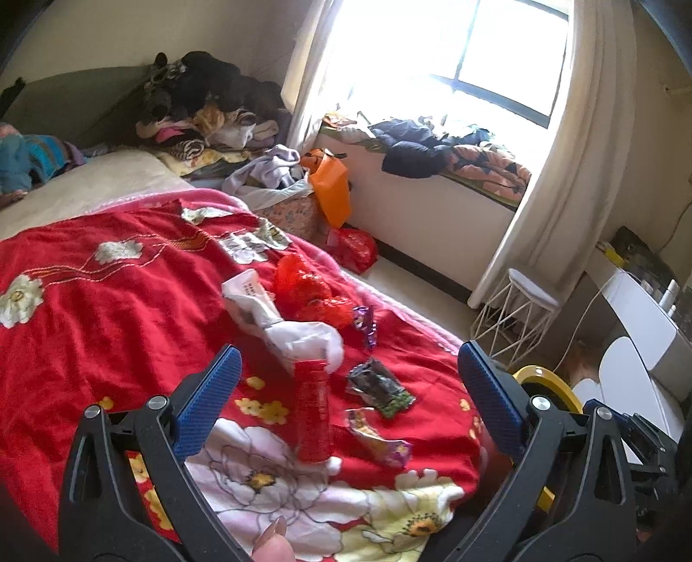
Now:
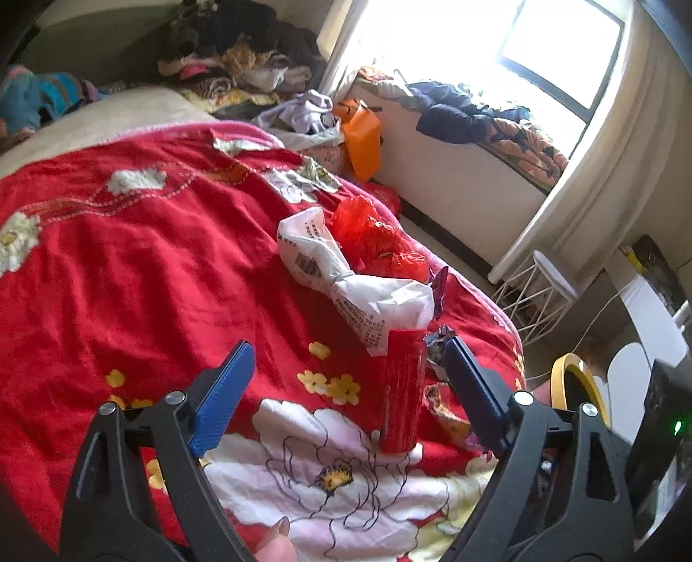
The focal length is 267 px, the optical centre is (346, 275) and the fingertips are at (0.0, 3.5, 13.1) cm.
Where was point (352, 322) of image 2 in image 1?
[280, 359]
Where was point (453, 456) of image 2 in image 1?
[375, 471]
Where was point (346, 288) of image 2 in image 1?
[271, 332]
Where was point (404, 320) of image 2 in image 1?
[313, 355]
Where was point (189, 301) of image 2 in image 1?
[157, 347]
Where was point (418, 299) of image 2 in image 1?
[320, 337]
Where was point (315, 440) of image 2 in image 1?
[244, 448]
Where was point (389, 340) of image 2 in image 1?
[295, 372]
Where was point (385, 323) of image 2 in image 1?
[298, 358]
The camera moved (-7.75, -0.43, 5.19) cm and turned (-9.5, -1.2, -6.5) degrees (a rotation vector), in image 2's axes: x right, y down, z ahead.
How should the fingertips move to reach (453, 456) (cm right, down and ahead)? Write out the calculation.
Match in image 1: (375, 471)
Lens distortion: too large to triangulate
Estimated depth ≈ 17.6 cm
Right of the camera ≈ 9.2 cm
Down from the camera ≈ 15.6 cm
Offset = (right, down, depth) - fingertips = (9.2, 15.6, 17.6) - (0.0, 3.5, 13.1) = (9.2, 12.1, 4.5) cm
Is that point where the fingertips would close? no
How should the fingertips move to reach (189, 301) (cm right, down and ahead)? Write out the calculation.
Match in image 1: (157, 347)
Lens distortion: too large to triangulate
Estimated depth ≈ 18.7 cm
Right of the camera ≈ -12.6 cm
Down from the camera ≈ 2.1 cm
Offset = (right, down, depth) - fingertips = (-12.6, 2.1, 18.7) - (0.0, 3.5, 13.1) = (-12.6, -1.4, 5.6) cm
Is that point where the fingertips would close? no
